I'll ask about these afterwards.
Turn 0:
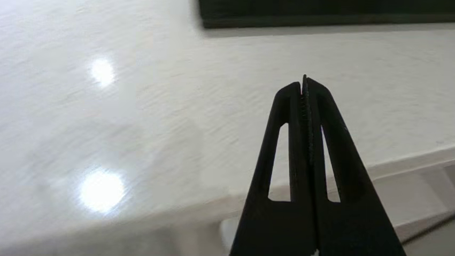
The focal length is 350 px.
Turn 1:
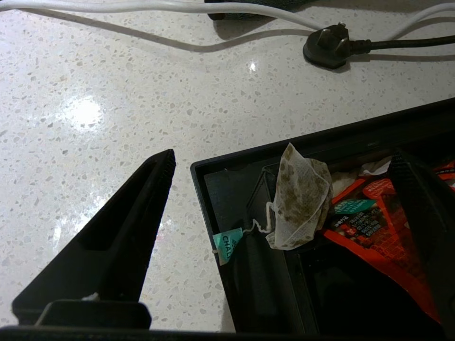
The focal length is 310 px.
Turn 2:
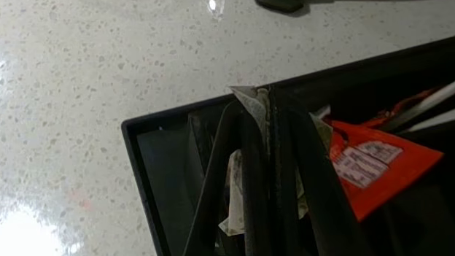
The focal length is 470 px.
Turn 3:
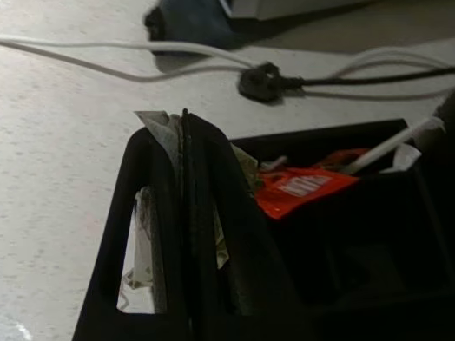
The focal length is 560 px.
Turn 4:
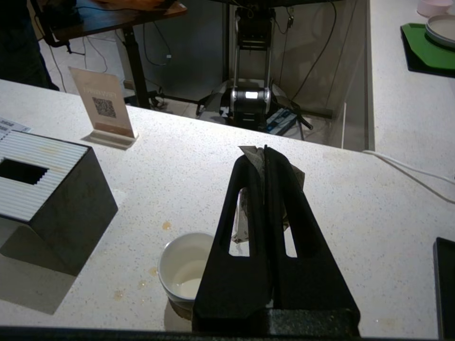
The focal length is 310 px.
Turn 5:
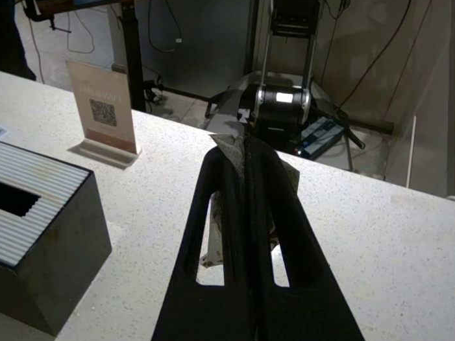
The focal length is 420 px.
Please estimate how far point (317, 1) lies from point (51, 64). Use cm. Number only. 145.5
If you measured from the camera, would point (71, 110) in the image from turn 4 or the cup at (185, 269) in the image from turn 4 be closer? cup at (185, 269) in the image from turn 4
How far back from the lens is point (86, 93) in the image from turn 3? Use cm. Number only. 48.8
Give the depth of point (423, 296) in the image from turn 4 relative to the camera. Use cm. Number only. 42.6
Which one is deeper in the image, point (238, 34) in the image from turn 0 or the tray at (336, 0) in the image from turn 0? tray at (336, 0) in the image from turn 0
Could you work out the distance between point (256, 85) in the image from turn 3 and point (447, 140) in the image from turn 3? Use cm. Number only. 18.4
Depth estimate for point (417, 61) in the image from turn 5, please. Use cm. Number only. 160.5
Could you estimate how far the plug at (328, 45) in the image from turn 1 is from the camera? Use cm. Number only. 24.8
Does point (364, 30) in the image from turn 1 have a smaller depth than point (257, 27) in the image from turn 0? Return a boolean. True
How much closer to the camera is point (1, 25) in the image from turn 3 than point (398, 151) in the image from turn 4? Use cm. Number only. 10.9
